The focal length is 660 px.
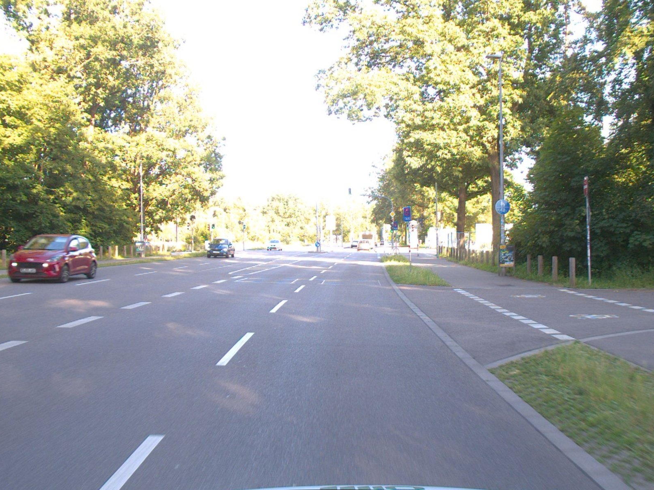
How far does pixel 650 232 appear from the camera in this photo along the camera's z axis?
20938mm

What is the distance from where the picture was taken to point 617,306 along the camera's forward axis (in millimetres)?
14715

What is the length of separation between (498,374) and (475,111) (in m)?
39.5

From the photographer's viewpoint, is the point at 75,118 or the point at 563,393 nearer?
the point at 563,393

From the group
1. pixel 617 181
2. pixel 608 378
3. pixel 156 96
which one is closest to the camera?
pixel 608 378

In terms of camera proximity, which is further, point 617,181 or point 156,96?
point 156,96

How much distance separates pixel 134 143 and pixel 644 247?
3795 centimetres

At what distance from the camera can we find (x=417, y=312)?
14.6 m

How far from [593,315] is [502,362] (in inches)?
215

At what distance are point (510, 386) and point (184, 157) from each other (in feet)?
161

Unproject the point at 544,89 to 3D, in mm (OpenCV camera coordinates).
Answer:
(7615, -5190, 22953)

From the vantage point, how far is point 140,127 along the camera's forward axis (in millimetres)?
59336

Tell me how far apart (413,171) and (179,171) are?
24284mm

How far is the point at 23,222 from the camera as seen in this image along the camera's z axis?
40323 mm

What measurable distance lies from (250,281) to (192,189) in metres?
36.0

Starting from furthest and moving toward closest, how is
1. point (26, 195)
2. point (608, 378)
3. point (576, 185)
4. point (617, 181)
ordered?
point (26, 195), point (617, 181), point (576, 185), point (608, 378)

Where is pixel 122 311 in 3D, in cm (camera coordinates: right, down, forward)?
(-419, 130, 1356)

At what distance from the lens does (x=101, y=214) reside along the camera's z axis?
47305 mm

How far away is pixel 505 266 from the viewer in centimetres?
2960

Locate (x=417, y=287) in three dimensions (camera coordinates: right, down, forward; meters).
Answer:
(3.06, 1.37, 22.23)

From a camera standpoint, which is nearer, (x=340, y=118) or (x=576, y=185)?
(x=576, y=185)

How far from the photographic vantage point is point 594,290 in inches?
754

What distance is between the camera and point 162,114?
5395 centimetres
